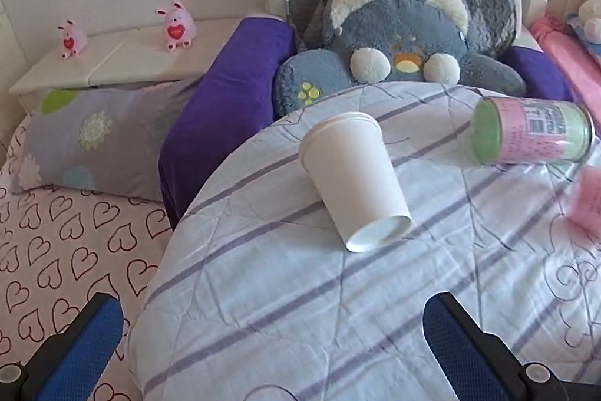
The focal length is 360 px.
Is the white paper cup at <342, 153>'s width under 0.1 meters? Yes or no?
yes

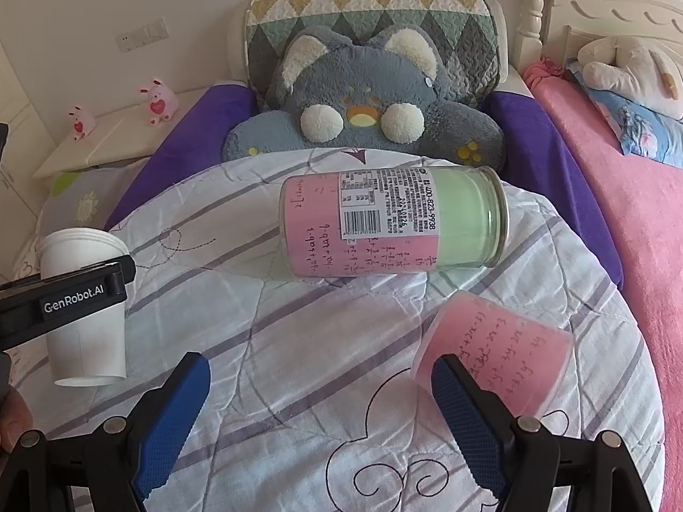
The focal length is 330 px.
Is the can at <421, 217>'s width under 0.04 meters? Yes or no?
no

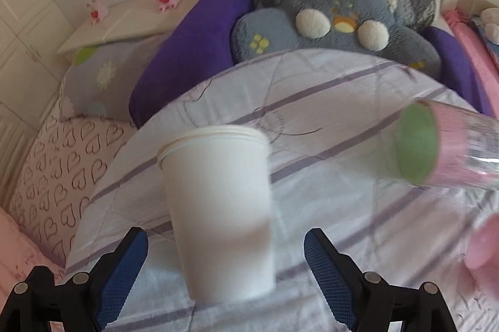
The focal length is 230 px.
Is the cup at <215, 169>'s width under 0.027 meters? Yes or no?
no

